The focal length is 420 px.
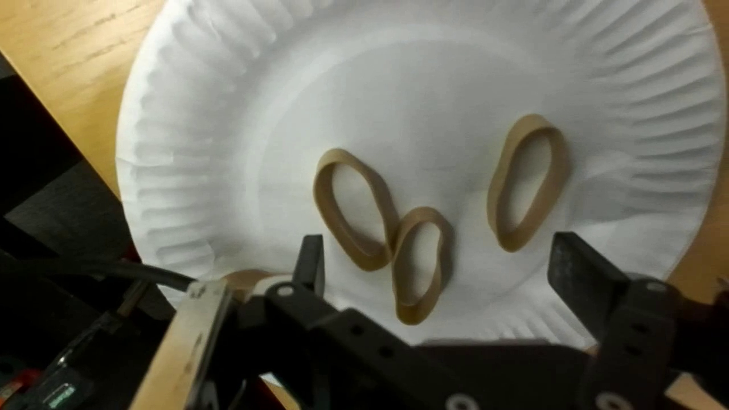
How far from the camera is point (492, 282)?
0.197 meters

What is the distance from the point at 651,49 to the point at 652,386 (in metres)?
0.122

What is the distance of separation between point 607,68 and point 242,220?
0.151 metres

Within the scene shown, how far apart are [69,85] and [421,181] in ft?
0.446

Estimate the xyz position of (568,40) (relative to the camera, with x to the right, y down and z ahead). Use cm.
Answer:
(7.1, -5.7, 14.5)

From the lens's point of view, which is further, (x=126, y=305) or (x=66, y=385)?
(x=126, y=305)

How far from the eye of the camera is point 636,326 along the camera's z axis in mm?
93

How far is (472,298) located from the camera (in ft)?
0.664

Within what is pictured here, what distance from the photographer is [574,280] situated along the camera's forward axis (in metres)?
0.145

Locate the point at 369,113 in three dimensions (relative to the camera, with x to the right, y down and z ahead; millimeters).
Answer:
(2, -34, 156)

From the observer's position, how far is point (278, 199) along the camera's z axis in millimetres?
173

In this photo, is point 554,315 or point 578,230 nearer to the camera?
point 578,230

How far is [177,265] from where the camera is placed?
0.177 m

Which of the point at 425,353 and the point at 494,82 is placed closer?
the point at 425,353

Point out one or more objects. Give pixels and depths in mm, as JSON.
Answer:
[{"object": "white paper plate", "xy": [445, 114], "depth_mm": 157}]

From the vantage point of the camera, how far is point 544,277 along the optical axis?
0.634 feet

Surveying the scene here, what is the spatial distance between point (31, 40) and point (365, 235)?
14.1 centimetres

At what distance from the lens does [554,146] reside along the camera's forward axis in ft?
0.530
